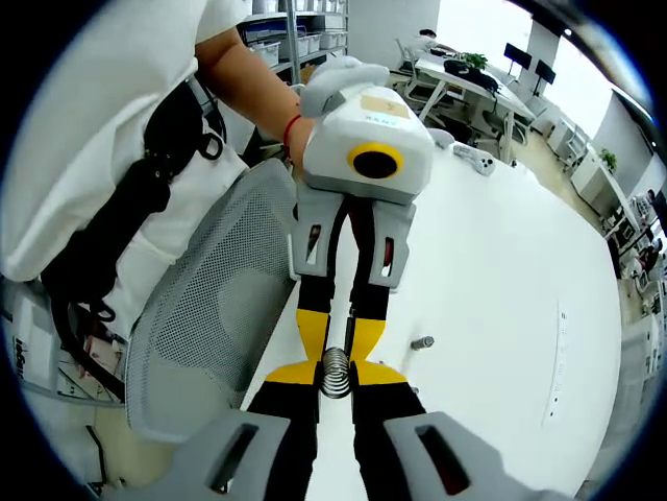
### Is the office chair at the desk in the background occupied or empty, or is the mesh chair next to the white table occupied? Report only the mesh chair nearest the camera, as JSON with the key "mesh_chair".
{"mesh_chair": "empty"}

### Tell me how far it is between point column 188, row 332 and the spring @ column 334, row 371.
0.242 meters

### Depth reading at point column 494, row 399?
0.241 meters

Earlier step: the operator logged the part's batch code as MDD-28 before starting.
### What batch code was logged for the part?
MDD-28

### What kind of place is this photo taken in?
An office or lab workspace

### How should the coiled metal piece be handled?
Grip it gently from both sides so it doesn't bend or slip out.

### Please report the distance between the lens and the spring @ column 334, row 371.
0.103 meters

